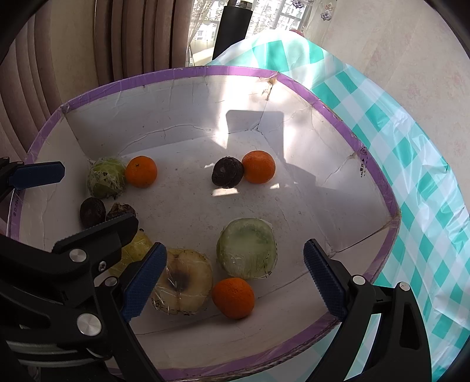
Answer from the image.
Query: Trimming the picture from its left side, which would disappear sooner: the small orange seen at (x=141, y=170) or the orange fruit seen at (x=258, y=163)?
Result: The small orange.
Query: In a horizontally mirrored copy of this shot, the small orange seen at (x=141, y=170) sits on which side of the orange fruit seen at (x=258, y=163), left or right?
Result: Right.
